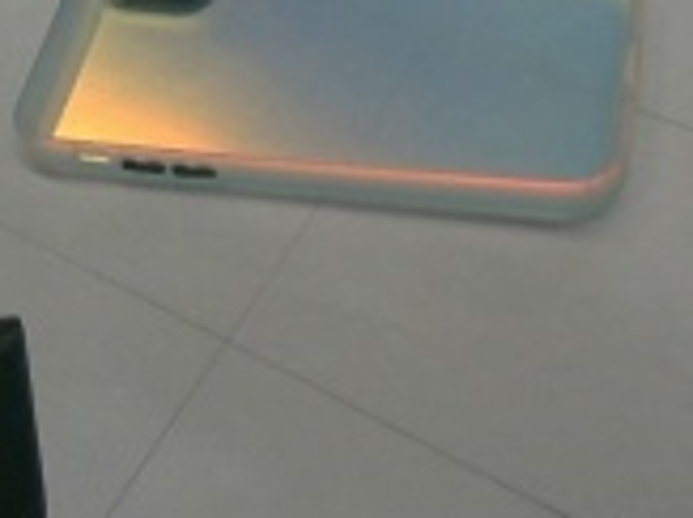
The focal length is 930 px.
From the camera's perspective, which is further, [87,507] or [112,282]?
[112,282]

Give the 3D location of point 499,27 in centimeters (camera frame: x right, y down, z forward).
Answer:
(3.9, -5.8, 23.2)

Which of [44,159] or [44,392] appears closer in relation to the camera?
[44,392]

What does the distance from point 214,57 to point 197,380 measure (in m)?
0.089

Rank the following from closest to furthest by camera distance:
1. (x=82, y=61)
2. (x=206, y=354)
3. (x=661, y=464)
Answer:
(x=661, y=464), (x=206, y=354), (x=82, y=61)

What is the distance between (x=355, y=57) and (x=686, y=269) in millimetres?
98

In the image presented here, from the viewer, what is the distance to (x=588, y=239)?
200 millimetres

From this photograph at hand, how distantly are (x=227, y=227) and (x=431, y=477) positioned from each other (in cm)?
7.7

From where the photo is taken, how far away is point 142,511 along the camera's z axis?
0.190m

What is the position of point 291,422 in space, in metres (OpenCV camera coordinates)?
(-0.011, 0.034, 0.193)

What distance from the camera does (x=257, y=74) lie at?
0.239m

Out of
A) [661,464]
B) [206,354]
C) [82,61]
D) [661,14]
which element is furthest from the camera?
[82,61]

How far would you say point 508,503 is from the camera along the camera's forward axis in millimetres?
176

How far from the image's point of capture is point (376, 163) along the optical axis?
0.220 metres

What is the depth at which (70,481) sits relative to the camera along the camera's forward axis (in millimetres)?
195

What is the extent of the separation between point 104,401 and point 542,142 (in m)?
0.115

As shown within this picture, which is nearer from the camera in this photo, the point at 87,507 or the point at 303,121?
the point at 87,507

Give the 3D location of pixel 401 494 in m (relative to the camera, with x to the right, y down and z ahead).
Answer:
(0.011, 0.047, 0.181)

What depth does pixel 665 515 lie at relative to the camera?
16.9 centimetres

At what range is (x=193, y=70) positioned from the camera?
0.799 feet

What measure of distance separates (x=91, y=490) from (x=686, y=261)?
0.134 m

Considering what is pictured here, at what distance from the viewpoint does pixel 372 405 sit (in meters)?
0.191

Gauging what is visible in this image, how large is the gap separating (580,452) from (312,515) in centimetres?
5.5
